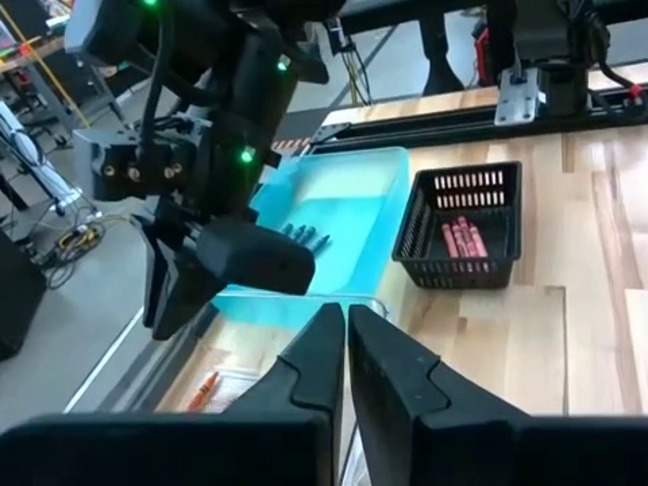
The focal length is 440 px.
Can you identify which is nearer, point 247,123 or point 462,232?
point 247,123

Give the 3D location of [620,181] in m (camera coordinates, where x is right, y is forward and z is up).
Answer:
(0.320, 0.483, 0.066)

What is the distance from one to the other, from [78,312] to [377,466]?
240.7 centimetres

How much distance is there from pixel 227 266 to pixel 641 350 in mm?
320

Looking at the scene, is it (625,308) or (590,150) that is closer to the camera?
(625,308)

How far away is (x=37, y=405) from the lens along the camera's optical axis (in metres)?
1.70

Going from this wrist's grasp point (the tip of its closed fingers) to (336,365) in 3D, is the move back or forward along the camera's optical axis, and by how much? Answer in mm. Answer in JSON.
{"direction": "back", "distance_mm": 37}

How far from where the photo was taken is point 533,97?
627mm

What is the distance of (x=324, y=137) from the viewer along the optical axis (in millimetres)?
760

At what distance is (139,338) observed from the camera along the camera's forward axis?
41.3 centimetres

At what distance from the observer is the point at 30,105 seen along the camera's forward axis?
398.5cm

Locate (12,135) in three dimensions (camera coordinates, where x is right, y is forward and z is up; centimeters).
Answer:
(-215.2, 291.3, 74.2)

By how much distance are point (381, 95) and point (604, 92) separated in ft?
8.48

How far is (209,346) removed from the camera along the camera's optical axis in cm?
47.7

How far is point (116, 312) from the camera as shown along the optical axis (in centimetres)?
203.3

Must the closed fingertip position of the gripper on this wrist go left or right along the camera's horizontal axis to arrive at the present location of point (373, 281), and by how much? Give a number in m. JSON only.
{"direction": "right", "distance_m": 0.045}

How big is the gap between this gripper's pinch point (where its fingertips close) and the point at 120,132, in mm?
187

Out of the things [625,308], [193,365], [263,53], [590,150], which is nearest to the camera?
[263,53]

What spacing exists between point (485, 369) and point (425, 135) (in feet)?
1.31

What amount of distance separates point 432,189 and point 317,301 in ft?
0.70

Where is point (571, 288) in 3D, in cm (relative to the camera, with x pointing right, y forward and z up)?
(22.1, 39.7, -4.0)

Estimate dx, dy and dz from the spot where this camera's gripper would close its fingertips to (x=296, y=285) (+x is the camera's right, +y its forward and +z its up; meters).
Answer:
(-0.021, 0.131, -0.003)

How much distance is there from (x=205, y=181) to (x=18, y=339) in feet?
7.71

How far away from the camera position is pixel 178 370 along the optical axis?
0.46 meters

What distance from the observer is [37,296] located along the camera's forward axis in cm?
233.6

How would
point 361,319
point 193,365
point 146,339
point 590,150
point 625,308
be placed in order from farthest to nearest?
point 590,150 > point 193,365 > point 146,339 > point 625,308 > point 361,319

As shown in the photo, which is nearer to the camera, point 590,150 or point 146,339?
point 146,339
